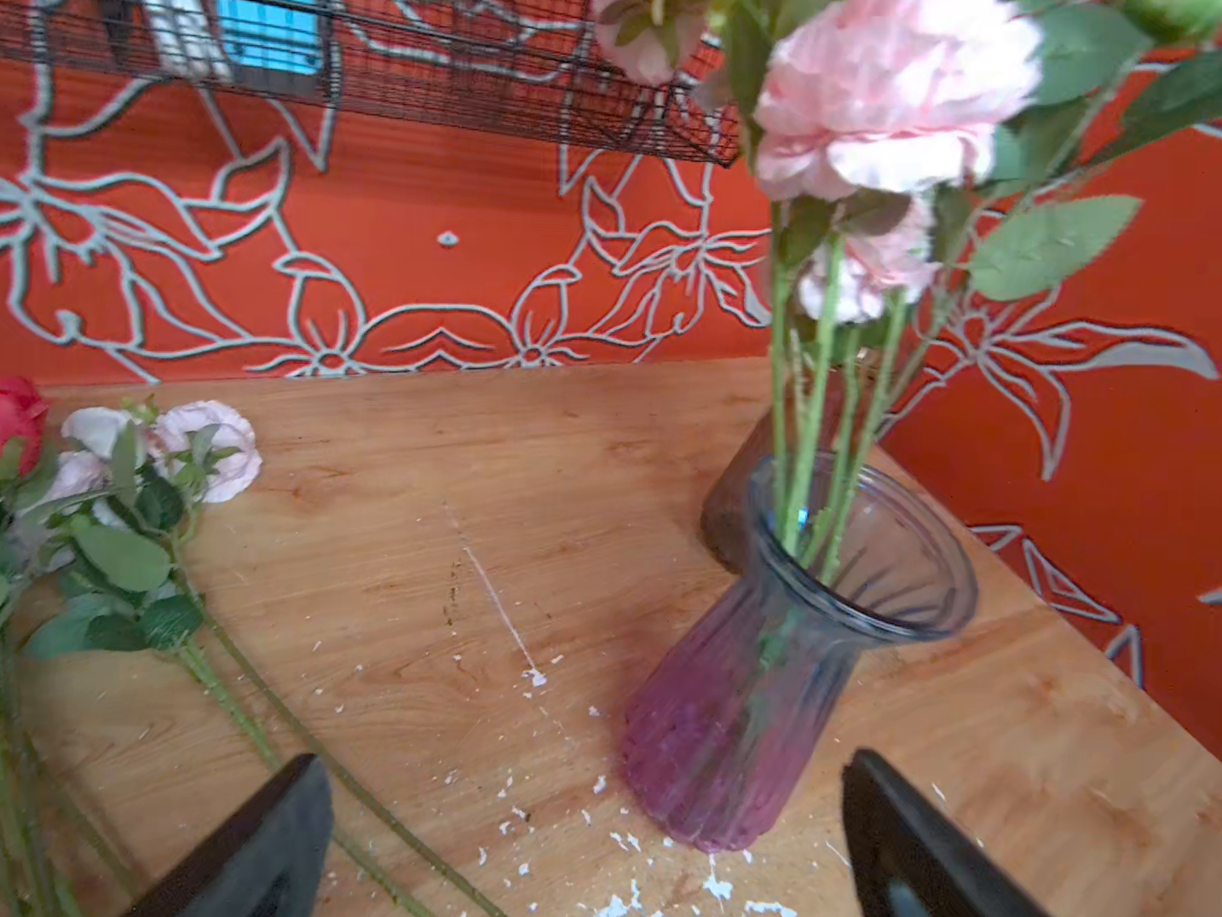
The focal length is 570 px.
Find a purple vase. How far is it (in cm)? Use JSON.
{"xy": [734, 701], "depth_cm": 28.4}
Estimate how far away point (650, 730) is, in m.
0.339
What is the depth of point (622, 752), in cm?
37.5
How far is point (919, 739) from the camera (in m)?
0.443
